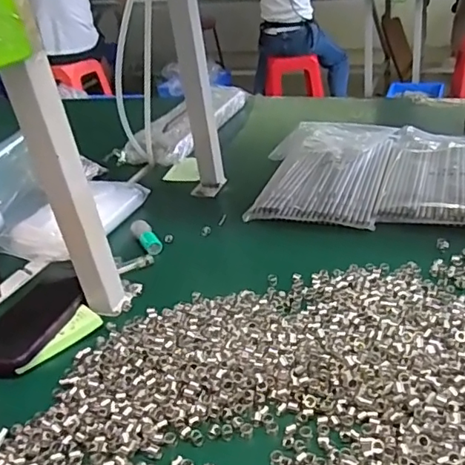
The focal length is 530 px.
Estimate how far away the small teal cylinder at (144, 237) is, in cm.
71.4
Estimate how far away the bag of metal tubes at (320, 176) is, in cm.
86.2
